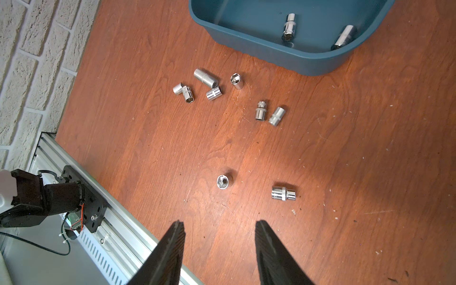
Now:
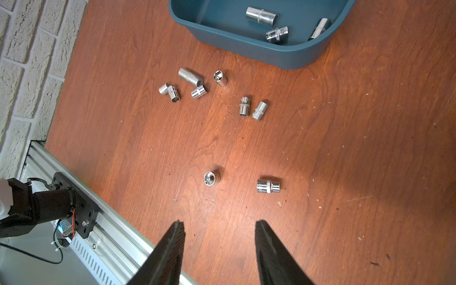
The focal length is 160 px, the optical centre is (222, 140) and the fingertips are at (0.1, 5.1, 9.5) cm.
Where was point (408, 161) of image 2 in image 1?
[433, 177]
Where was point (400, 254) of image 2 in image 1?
[420, 272]
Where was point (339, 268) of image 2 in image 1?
[354, 282]
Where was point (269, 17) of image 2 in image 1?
[290, 20]
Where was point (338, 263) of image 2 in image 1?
[353, 276]
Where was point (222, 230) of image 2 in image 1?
[233, 234]
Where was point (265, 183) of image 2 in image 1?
[280, 190]
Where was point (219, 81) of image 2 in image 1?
[235, 84]
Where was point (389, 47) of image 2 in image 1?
[417, 58]
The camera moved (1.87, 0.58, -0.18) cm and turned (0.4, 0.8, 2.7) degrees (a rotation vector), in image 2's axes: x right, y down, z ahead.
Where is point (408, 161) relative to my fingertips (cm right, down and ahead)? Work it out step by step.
In image 1: (433, 177)
Lens distortion: small
With the camera's turn undone = (433, 177) rotated by (-0.4, -0.8, -2.7) degrees = (429, 168)
Parallax in x = 429 - 408 = 21 px
Pixels from centre = 429 - 222 = 207 px
Depth = (focal length · move right - pixels from centre · move ahead) / parallax = (160 · 1.87 - 207 · (-0.18)) / 21 = (299.2 - (-37.26)) / 21 = 336.46 / 21 = 16.0 cm
Right of the camera = (x - centre x) · depth / focal length = (408 - 222) · 16.0 / 160 = 18.6 cm
Down from the camera = (y - centre y) · depth / focal length = (161 - 140) · 16.0 / 160 = 2.1 cm
From the fingertips = (right, down, depth) - fingertips = (18.6, 2.1, 16.0) - (0.1, 5.1, 9.5) = (18.5, -3.0, 6.5) cm
Is that point where the fingertips would close? no
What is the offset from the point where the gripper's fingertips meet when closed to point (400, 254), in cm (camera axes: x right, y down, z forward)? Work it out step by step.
In image 1: (420, 272)
Lens distortion: small
With the camera's turn undone = (420, 272) rotated by (-0.4, -0.8, -2.7) degrees = (421, 262)
Parallax in x = 421 - 400 = 21 px
Pixels from centre = 421 - 222 = 199 px
Depth = (focal length · move right - pixels from centre · move ahead) / parallax = (160 · 1.87 - 199 · (-0.18)) / 21 = (299.2 - (-35.82)) / 21 = 335.02 / 21 = 16.0 cm
Right of the camera ≈ 17.9 cm
Down from the camera ≈ 10.6 cm
From the fingertips = (right, down, depth) - fingertips = (17.9, 10.6, 16.0) - (0.1, 5.1, 9.5) = (17.8, 5.5, 6.5) cm
Is that point where the fingertips would close? no
